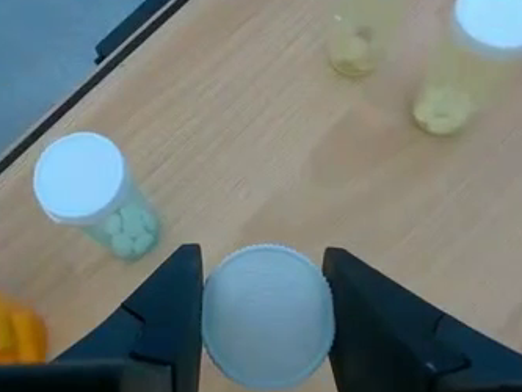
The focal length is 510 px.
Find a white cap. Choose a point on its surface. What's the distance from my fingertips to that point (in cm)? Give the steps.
Where the fingertips would meet: pixel (272, 277), depth ≈ 11.0 cm
White cap: pixel (265, 312), depth ≈ 9.4 cm
Ahead = object depth − fingertip depth = 9.4 − 11.0 = -1.6 cm
Right of the fingertips ≈ -0.3 cm
Down from the fingertips ≈ 0.4 cm
Distance = √(ahead² + right² + down²) = √((-1.6)² + (-0.3)² + 0.4²) = 1.7 cm
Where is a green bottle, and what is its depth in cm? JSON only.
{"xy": [96, 195], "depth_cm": 14.0}
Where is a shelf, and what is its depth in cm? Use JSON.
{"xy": [239, 137], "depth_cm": 21.2}
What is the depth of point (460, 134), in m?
0.204
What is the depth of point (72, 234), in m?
0.201
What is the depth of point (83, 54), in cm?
133.7
